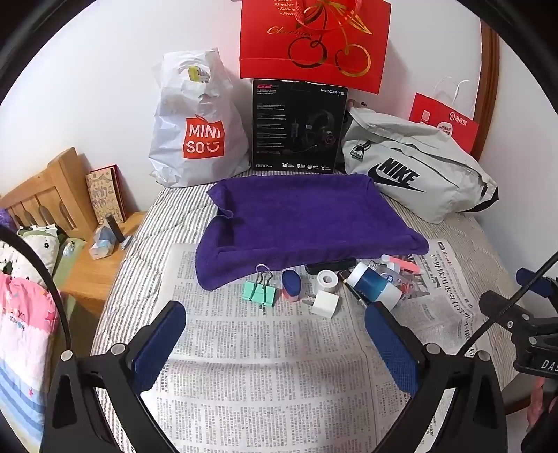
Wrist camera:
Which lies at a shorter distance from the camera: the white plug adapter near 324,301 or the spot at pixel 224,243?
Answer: Looks like the white plug adapter near 324,301.
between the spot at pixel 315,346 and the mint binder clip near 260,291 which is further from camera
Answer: The mint binder clip near 260,291 is the more distant one.
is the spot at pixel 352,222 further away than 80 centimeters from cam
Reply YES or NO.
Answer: NO
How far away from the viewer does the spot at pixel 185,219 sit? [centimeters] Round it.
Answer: 39 centimeters.
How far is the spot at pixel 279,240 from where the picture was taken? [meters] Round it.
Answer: The camera is 0.35 meters from the spot at pixel 279,240.
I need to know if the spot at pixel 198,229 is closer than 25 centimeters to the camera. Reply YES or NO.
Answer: NO
